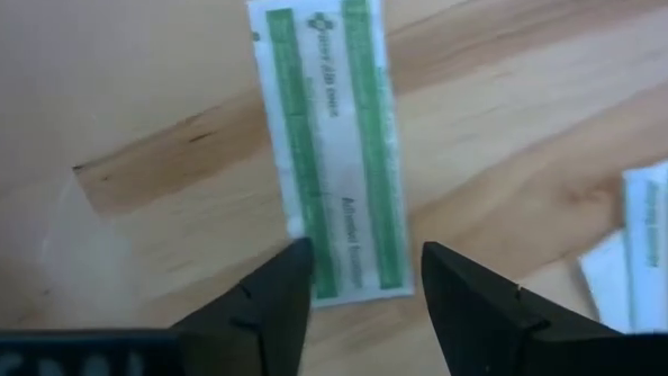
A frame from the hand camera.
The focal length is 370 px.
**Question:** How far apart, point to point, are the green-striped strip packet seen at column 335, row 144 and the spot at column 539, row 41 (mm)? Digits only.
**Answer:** 65

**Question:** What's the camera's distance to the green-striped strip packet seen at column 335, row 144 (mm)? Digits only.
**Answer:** 104

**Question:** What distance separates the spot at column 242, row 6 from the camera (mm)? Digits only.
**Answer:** 96

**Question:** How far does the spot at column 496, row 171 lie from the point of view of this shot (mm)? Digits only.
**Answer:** 110

